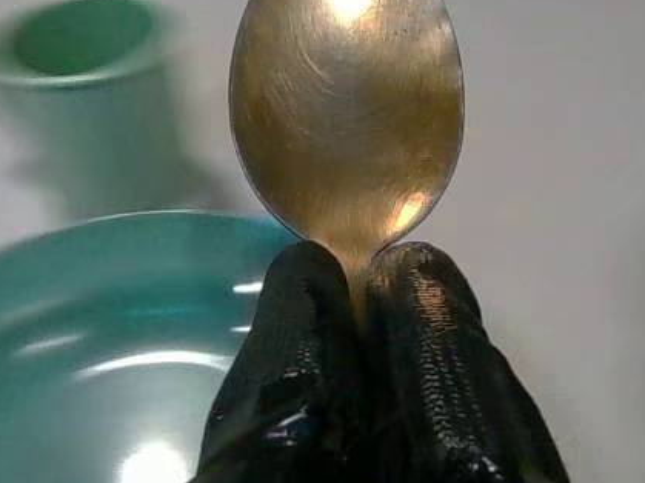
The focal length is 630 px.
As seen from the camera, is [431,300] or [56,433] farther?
[56,433]

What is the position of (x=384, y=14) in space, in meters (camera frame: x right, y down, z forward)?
(0.011, -0.042, 0.113)

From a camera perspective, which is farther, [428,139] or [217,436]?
[428,139]

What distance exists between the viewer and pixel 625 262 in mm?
254

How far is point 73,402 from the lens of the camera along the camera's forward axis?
7.92 inches

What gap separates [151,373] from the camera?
8.12 inches

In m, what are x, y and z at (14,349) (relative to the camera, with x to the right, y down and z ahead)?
(-0.099, 0.035, 0.201)

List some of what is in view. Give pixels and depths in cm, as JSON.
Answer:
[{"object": "spoon", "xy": [345, 73], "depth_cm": 11.3}]

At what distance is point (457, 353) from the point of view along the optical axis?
6.9 cm

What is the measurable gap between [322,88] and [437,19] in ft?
0.08

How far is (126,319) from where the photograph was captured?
210 millimetres

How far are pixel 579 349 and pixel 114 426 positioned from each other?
16.0 cm

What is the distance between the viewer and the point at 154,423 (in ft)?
0.64

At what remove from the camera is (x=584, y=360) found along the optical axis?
0.22 metres

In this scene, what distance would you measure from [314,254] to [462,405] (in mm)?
39

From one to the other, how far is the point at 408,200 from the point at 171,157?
160 millimetres

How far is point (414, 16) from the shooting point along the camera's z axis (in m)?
0.11

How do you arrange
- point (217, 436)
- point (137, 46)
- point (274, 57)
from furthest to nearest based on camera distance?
1. point (137, 46)
2. point (274, 57)
3. point (217, 436)
